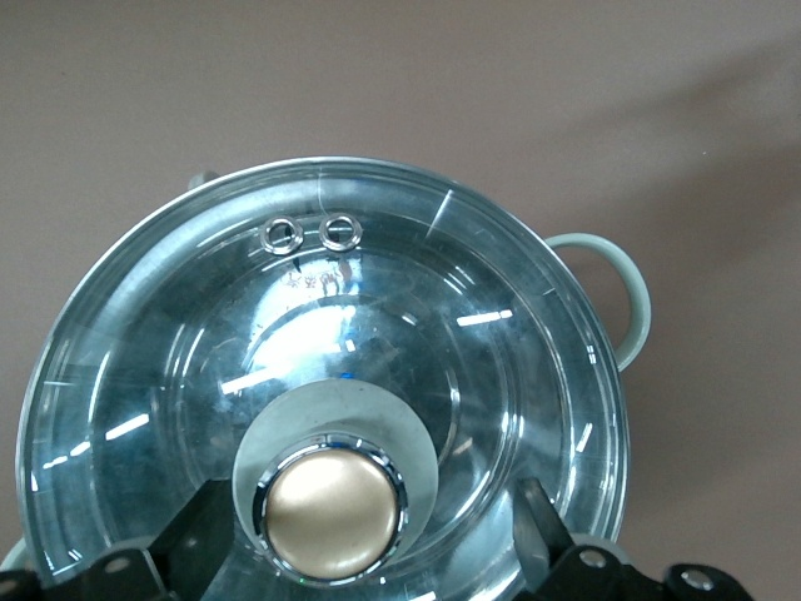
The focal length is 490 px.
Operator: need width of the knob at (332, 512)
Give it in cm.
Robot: 3.8 centimeters, roughly.
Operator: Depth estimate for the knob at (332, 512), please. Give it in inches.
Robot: Close to 5.4 inches.
